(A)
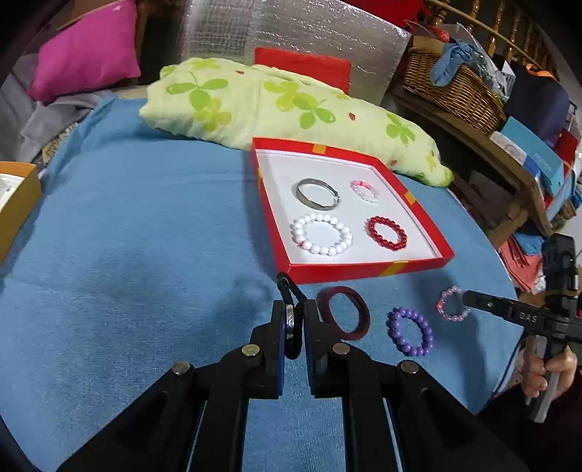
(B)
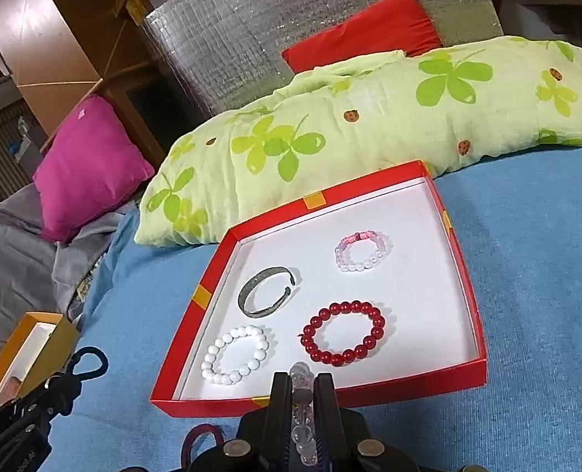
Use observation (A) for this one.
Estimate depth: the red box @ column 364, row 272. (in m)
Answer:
0.218
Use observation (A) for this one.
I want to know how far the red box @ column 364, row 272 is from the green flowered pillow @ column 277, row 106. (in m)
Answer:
0.334
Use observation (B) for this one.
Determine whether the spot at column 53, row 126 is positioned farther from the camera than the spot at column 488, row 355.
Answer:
yep
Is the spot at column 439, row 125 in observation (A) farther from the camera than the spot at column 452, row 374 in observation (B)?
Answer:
yep
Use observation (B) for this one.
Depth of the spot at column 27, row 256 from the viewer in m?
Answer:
0.721
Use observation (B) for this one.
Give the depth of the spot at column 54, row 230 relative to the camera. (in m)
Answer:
0.779
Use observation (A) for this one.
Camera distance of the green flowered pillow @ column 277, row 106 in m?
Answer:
0.352
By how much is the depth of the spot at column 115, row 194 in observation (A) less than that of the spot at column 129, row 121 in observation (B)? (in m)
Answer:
0.695
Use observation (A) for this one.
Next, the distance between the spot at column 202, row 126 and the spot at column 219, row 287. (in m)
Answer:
0.295
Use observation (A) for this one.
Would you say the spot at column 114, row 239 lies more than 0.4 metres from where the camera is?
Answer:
nope
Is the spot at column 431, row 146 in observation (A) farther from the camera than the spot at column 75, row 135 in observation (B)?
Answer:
nope
